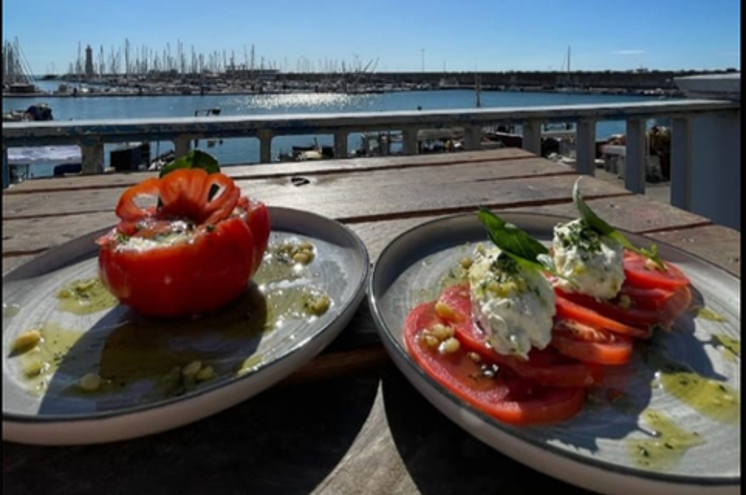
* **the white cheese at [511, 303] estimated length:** 5.6 centimeters
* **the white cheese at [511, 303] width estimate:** 3.9 centimeters
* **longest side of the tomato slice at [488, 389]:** 8.1 centimeters
